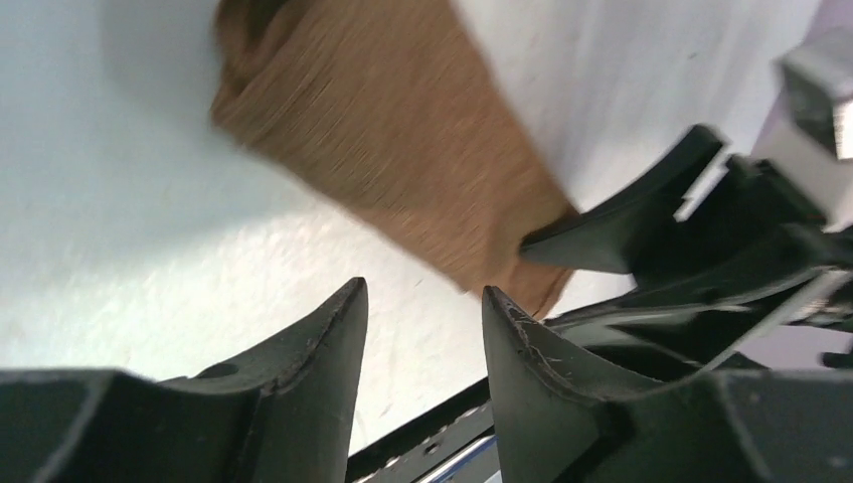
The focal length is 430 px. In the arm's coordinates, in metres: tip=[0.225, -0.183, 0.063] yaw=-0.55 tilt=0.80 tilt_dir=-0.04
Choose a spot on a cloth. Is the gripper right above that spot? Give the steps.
Cloth: pixel (359, 98)
Where the gripper would land: (338, 237)
Offset right in the picture ≈ 0.006 m
Offset up in the picture ≈ 0.060 m
Picture right, in the arm's axes = (cos(yaw), sin(yaw)) = (cos(-0.55), sin(-0.55)) = (0.853, -0.523)
Picture up, in the arm's axes = (-sin(yaw), cos(yaw)) = (0.523, 0.853)
Move = offset right · picture right + offset up · picture up = 0.006 · (0.853, -0.523) + 0.060 · (0.523, 0.853) = (0.036, 0.048) m
Goal = tip + move = (0.225, -0.183) + (0.036, 0.048) = (0.261, -0.135) m
Distance to move = √(0.036² + 0.048²) = 0.060 m
Lined up (within 0.02 m)? 0.060 ≥ 0.02, so no
